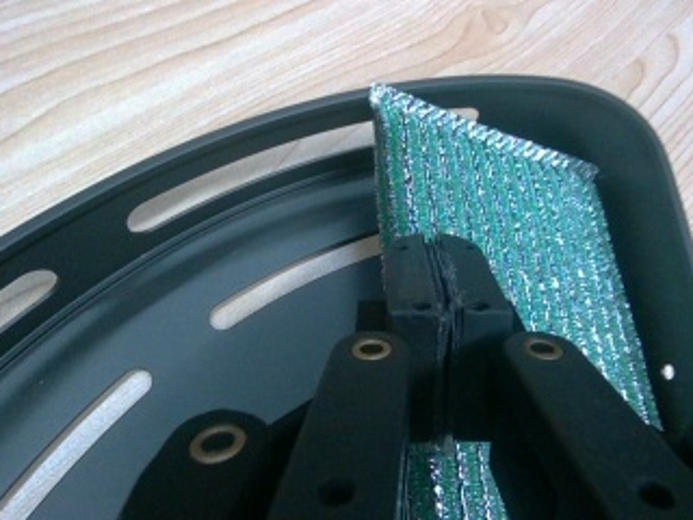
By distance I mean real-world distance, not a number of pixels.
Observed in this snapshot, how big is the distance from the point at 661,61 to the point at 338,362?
241mm

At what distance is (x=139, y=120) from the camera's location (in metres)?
0.168

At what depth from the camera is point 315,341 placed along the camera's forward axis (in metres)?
0.143

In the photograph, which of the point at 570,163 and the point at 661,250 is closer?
the point at 661,250

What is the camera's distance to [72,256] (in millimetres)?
122

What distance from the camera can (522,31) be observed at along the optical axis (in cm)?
21.2

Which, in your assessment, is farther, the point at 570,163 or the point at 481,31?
the point at 481,31

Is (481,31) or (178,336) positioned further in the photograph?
(481,31)

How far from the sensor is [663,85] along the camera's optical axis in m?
0.210

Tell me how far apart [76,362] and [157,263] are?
34 millimetres

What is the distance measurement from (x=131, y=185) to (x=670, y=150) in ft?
0.689

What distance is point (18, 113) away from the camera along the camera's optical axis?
16.3 centimetres

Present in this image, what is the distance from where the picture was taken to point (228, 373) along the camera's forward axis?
137 mm

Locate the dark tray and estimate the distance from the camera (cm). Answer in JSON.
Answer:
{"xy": [672, 217], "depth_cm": 13.1}

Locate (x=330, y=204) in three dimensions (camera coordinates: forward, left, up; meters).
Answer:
(0.161, 0.005, 0.019)

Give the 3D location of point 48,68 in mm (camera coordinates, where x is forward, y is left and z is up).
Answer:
(172, 103, 67)

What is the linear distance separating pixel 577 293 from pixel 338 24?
14.4 centimetres

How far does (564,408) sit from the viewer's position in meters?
0.058
